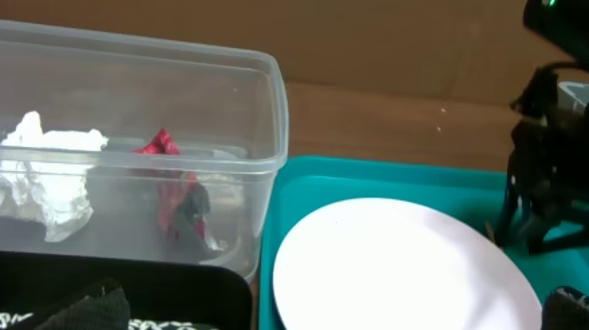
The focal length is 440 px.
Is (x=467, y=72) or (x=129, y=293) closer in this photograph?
(x=129, y=293)

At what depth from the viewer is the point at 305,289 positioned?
29.1 cm

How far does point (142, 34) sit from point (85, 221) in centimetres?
37.9

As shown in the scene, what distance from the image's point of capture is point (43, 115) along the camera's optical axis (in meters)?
0.409

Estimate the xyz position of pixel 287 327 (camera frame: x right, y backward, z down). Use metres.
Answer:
(-0.004, -0.256, 0.094)

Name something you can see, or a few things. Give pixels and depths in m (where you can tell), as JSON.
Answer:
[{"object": "tub", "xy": [271, 150]}, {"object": "plate", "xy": [403, 298], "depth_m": 0.301}]

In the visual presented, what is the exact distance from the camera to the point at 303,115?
53.5 cm

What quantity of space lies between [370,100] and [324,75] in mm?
75

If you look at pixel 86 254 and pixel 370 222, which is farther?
pixel 370 222

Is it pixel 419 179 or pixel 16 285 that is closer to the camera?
pixel 16 285

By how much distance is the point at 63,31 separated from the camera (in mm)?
374

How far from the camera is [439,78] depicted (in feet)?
2.050

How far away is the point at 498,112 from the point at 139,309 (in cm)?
56.9

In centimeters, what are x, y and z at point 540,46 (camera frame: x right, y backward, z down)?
(36.4, -60.4, -17.7)

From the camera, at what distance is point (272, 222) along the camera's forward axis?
1.168 feet

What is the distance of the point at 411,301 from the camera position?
299mm

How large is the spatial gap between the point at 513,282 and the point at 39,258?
0.307 metres

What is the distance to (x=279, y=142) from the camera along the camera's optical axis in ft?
0.859
